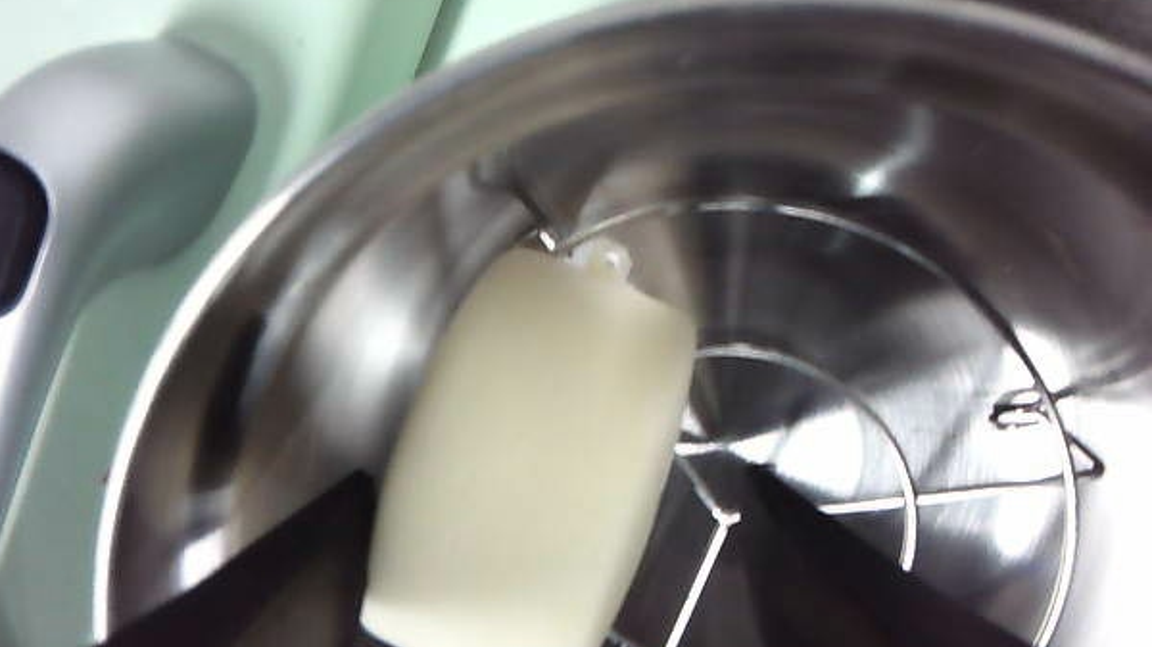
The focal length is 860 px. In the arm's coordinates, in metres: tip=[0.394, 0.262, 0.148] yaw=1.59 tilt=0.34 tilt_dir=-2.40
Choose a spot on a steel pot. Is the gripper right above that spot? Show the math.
Steel pot: pixel (845, 25)
Spot straight below the gripper: (560, 499)
Error right in the picture ≈ 0.033 m
Error up in the picture ≈ 0.060 m
Picture right, in the arm's axes = (cos(yaw), sin(yaw)) = (cos(1.59), sin(1.59)) = (-0.019, 1.000)
Picture up, in the arm's axes = (-sin(yaw), cos(yaw)) = (-1.000, -0.019)
Move = error right * picture right + error up * picture up = 0.033 * (-0.019, 1.000) + 0.060 * (-1.000, -0.019) = (-0.061, 0.032) m
Goal = tip + move = (0.394, 0.262) + (-0.061, 0.032) = (0.333, 0.294) m
Distance to move = sqrt((-0.061)^2 + 0.032^2) = 0.069 m
Lined up (within 0.02 m)? 0.069 >= 0.02, so no
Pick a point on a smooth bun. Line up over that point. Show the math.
Smooth bun: pixel (538, 388)
Spot straight below the gripper: (560, 499)
Error right in the picture ≈ 0.001 m
Error up in the picture ≈ 0.020 m
Picture right, in the arm's axes = (cos(yaw), sin(yaw)) = (cos(1.59), sin(1.59)) = (-0.019, 1.000)
Picture up, in the arm's axes = (-sin(yaw), cos(yaw)) = (-1.000, -0.019)
Move = error right * picture right + error up * picture up = 0.001 * (-0.019, 1.000) + 0.020 * (-1.000, -0.019) = (-0.020, 0.001) m
Goal = tip + move = (0.394, 0.262) + (-0.020, 0.001) = (0.374, 0.263) m
Distance to move = sqrt((-0.020)^2 + 0.001^2) = 0.02002 m
Already lined up (within 0.02 m)? 0.02002 >= 0.02, so no
